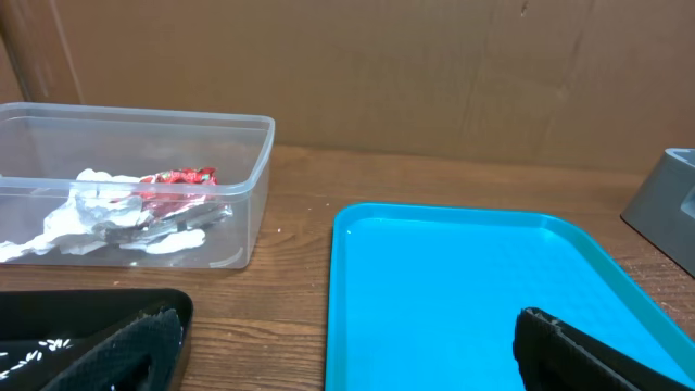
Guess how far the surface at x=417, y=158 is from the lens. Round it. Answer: I'd say 62 centimeters.
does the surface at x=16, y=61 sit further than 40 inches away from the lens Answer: Nope
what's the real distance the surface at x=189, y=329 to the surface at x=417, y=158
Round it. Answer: Around 46 centimeters, point to point.
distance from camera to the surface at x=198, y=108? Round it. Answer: 59 centimeters.
